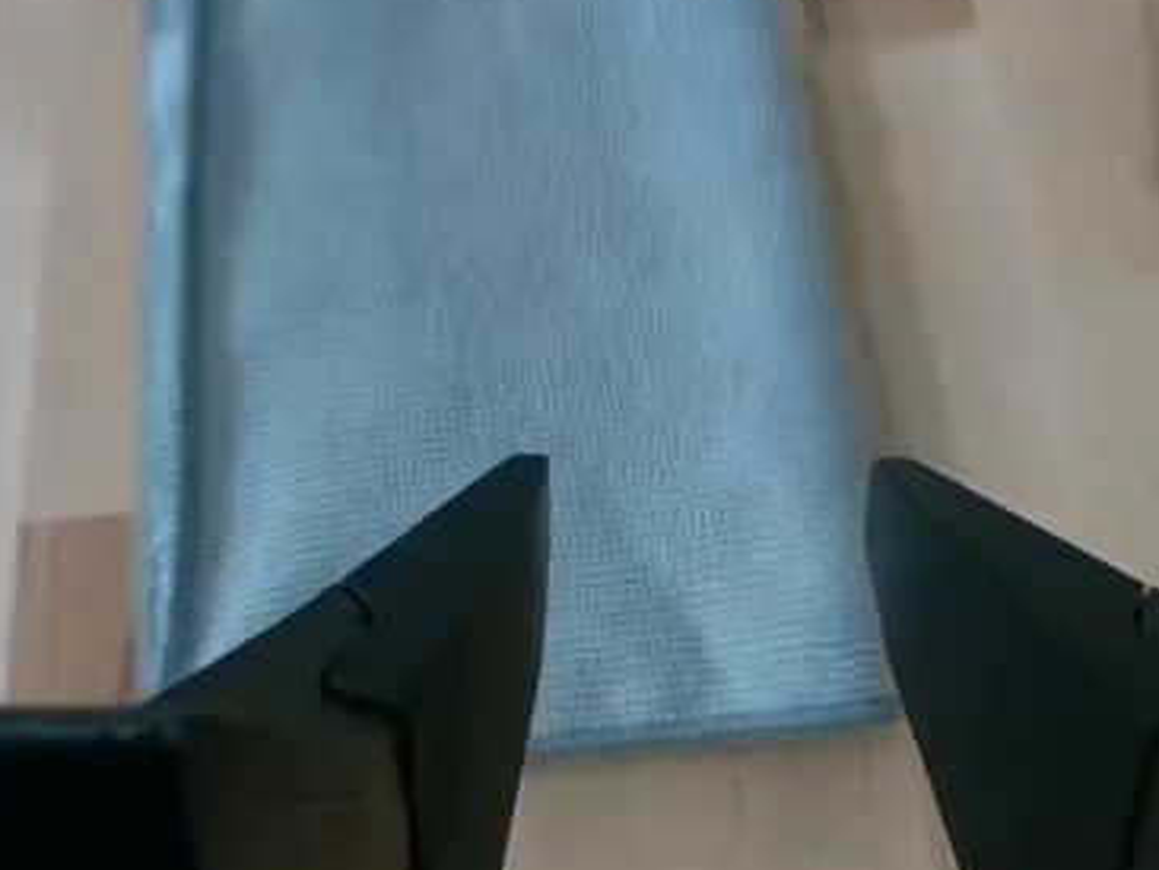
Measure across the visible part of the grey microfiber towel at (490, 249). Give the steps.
Actual size: about 15.0 cm
Edges: (150, 249), (824, 249)
Size in the image = 824 - 150 = 674 px
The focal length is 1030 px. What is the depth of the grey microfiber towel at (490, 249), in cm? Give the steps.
Distance = focal length * actual size / size in the image = 1030 * 15.0 / 674 = 22.9 cm
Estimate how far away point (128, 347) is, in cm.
22.4
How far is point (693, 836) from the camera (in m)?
0.188
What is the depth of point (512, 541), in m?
0.084
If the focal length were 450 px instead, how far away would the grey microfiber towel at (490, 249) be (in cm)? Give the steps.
Distance = focal length * actual size / size in the image = 450 * 15.0 / 674 = 10.0 cm
